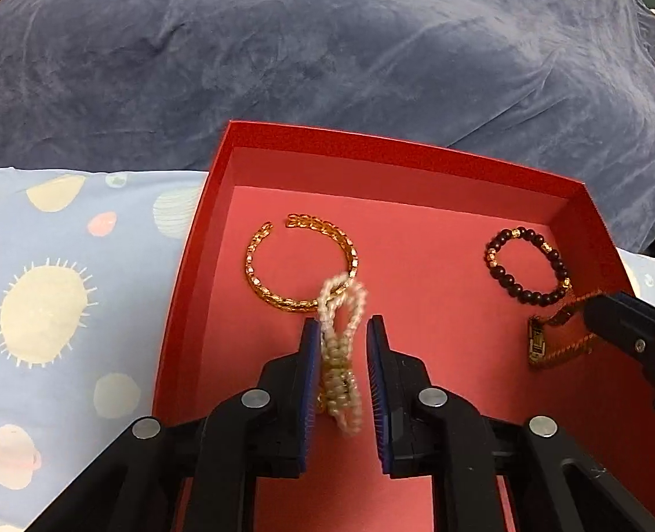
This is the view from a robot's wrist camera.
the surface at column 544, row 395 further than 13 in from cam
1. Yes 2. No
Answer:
2.
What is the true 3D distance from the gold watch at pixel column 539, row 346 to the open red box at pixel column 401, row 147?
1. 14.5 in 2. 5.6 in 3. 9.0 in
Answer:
2.
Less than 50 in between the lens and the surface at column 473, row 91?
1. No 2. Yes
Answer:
2.
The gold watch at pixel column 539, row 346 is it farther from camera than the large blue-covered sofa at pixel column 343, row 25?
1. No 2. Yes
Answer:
1.
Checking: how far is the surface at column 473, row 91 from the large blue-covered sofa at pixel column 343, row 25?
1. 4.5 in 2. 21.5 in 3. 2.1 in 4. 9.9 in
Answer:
4.
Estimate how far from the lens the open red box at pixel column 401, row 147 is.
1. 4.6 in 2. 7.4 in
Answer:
2.
